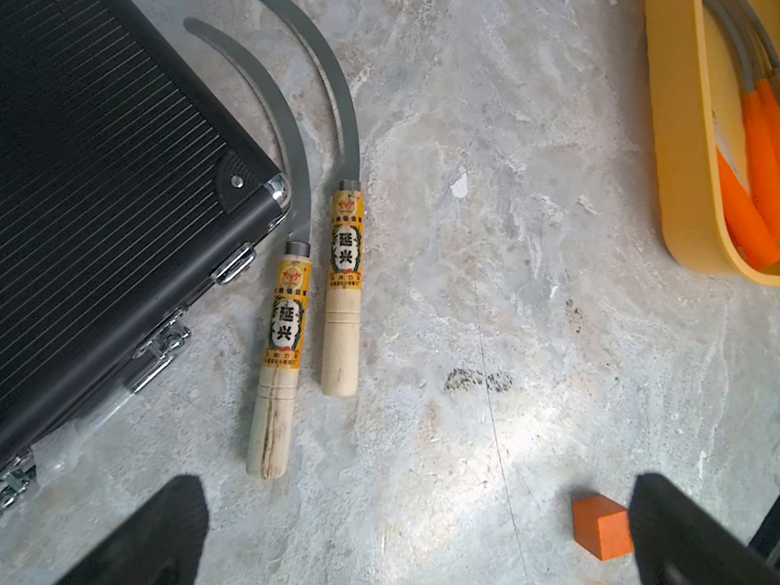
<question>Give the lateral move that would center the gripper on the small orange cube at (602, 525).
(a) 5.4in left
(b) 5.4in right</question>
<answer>b</answer>
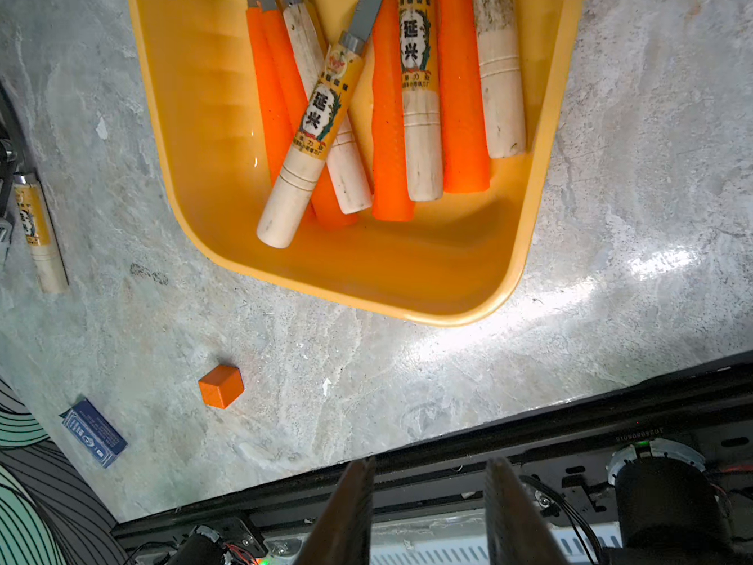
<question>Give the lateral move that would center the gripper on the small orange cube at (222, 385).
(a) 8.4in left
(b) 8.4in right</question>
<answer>a</answer>
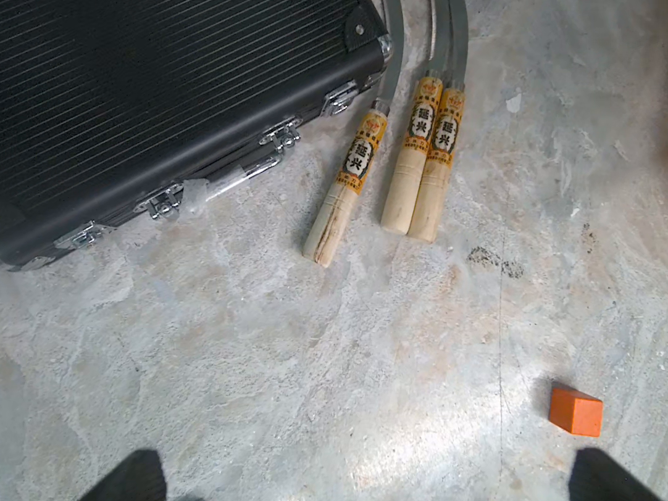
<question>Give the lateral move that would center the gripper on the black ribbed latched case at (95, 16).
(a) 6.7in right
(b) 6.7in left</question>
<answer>b</answer>
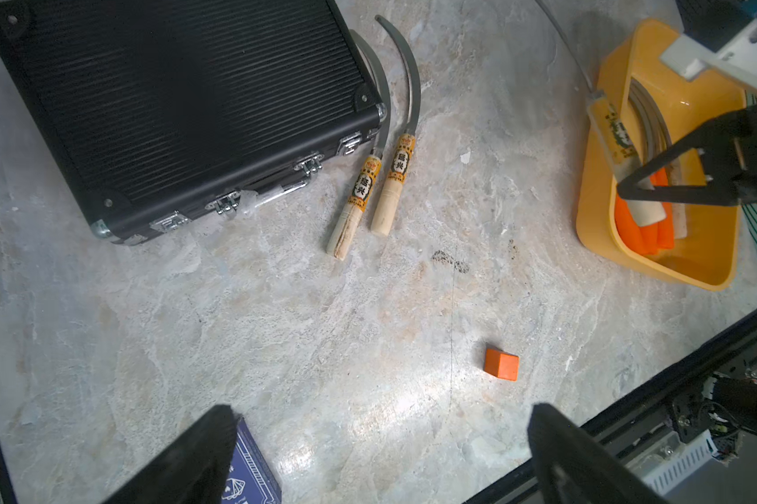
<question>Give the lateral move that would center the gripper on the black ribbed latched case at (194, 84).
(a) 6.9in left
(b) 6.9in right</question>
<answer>a</answer>
